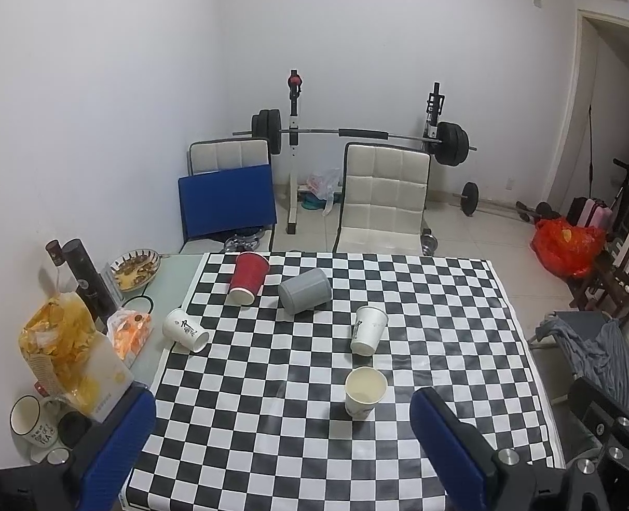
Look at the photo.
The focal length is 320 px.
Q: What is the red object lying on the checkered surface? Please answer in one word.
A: Cup
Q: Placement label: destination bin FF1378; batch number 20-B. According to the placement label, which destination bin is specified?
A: The specified destination bin is FF1378.
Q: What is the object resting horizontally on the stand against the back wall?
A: It is a barbell loaded with black weight plates.
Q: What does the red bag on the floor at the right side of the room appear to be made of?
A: Thin plastic
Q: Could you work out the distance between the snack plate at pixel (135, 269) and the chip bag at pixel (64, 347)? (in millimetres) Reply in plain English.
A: The distance is about 460 millimeters.
